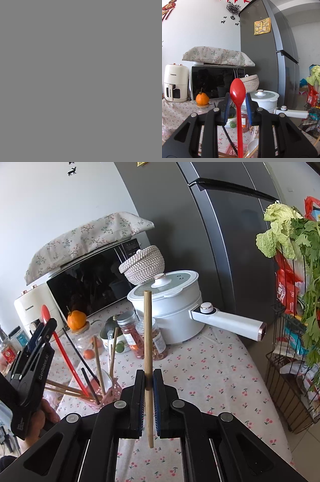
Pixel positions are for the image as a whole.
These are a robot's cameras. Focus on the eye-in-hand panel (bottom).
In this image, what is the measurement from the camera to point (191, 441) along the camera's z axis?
46mm

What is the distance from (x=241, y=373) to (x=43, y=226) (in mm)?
1217

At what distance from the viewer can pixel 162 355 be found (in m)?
0.452

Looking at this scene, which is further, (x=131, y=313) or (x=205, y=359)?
(x=131, y=313)

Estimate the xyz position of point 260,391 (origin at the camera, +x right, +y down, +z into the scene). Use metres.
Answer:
(0.215, 0.140, 0.252)

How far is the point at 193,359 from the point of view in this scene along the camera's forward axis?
410 millimetres

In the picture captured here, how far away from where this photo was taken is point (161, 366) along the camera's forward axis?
16.83 inches

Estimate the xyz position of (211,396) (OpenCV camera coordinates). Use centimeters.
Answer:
(11.5, 15.8, 29.6)

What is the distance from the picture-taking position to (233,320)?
328 millimetres

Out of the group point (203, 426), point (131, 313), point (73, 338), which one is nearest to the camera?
point (203, 426)

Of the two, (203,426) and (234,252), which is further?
(234,252)

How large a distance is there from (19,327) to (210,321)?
0.917m

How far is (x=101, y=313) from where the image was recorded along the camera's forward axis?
2.359 ft

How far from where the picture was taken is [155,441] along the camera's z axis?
23.9 cm

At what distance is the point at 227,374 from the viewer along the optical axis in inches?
13.03

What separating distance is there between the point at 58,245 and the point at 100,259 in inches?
7.67

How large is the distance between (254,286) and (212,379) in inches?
19.88
